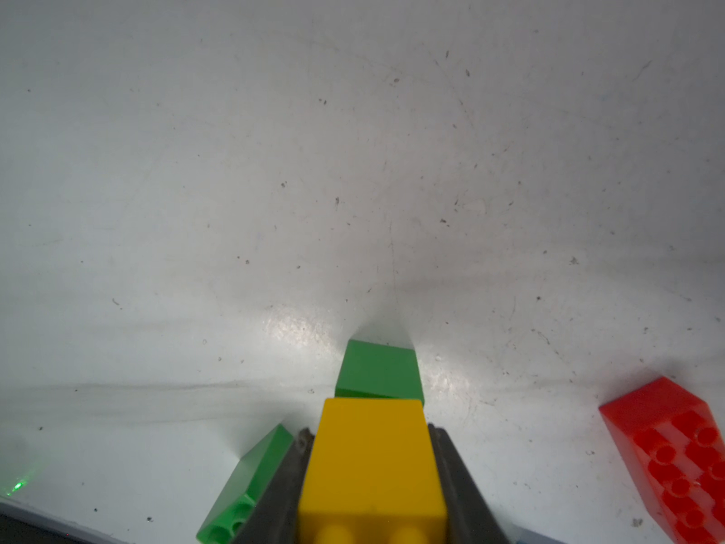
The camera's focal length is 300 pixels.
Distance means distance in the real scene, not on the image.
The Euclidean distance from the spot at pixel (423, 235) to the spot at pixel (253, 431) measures 12.4 cm.
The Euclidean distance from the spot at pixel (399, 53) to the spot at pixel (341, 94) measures 2.6 cm.
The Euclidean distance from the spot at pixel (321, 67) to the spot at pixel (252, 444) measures 16.7 cm.
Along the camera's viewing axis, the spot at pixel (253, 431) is 15.7 cm out.
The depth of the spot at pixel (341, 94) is 12.2 cm.
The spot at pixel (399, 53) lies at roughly 11.8 cm from the camera.
